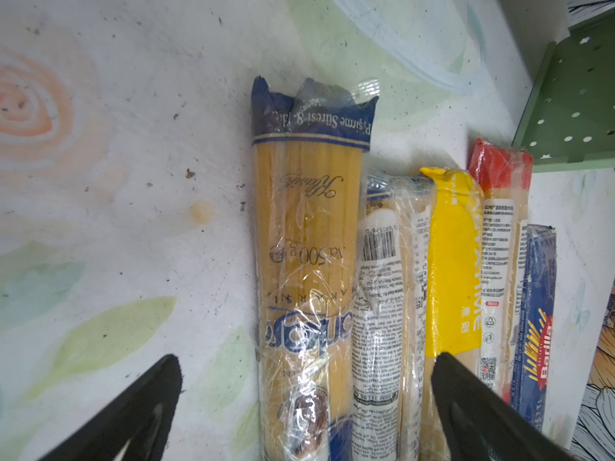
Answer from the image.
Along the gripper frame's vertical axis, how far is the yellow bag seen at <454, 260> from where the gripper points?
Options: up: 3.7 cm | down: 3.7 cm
down: 3.7 cm
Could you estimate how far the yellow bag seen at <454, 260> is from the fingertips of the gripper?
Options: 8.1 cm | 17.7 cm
17.7 cm
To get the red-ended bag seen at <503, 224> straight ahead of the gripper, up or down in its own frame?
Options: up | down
down
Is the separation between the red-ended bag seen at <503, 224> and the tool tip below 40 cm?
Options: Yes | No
Yes
